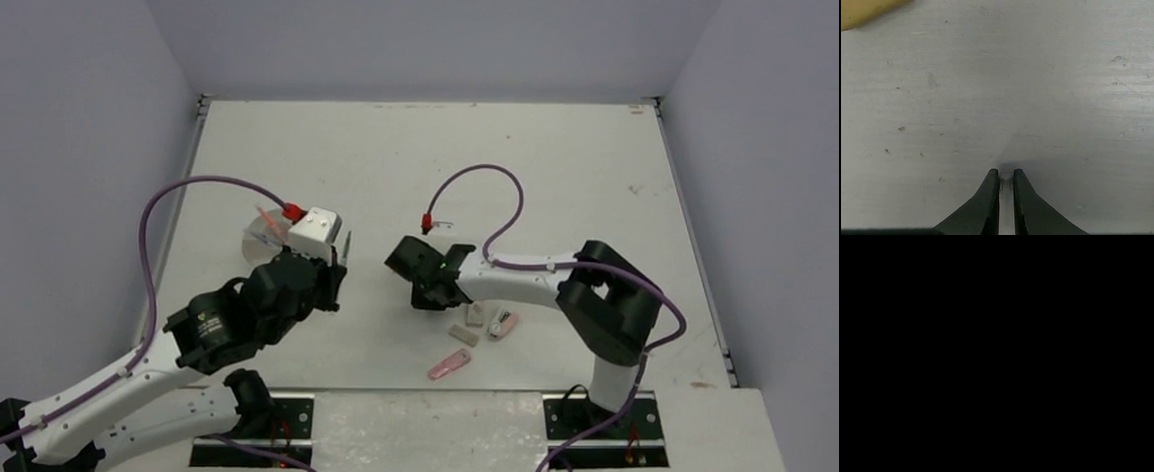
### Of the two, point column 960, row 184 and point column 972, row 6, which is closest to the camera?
point column 972, row 6

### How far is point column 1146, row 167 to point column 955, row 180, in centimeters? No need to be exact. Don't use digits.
nine centimetres

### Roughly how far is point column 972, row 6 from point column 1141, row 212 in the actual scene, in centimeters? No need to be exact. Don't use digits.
twelve centimetres

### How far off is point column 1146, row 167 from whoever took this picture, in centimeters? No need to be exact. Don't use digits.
fourteen centimetres

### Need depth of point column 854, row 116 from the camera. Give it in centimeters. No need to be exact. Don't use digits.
fifteen centimetres

